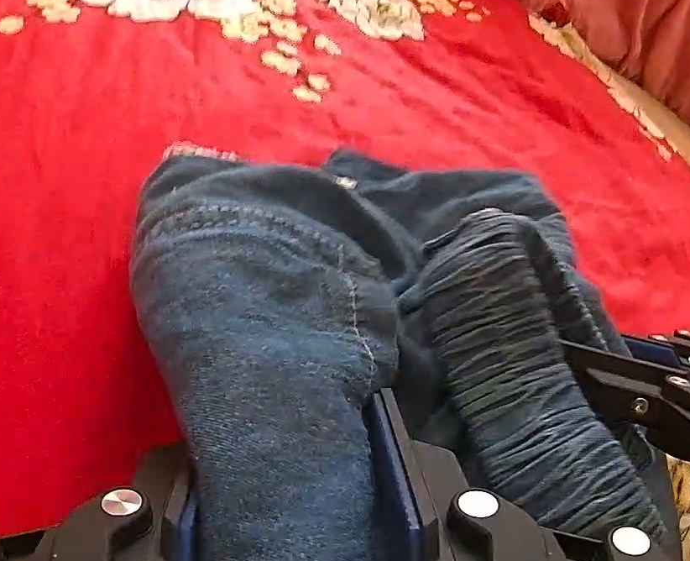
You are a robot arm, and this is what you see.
Operator: What distance is the surface at (309, 292) from the camera at in cm? Digits only.
Robot: 11.9
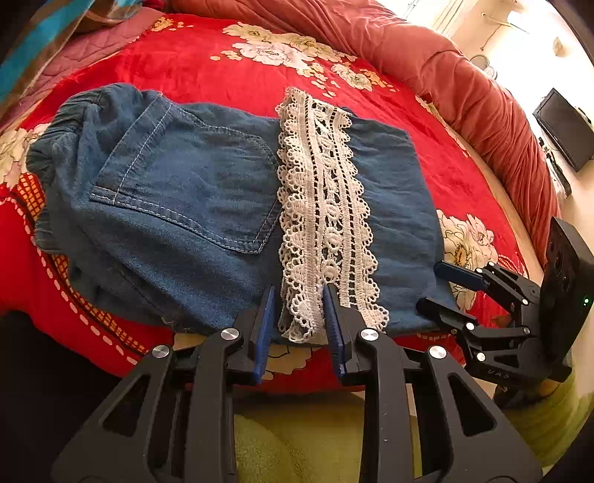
Operator: What distance is the surface at (336, 45) from the camera at in cm? Digits only.
Robot: 47.1
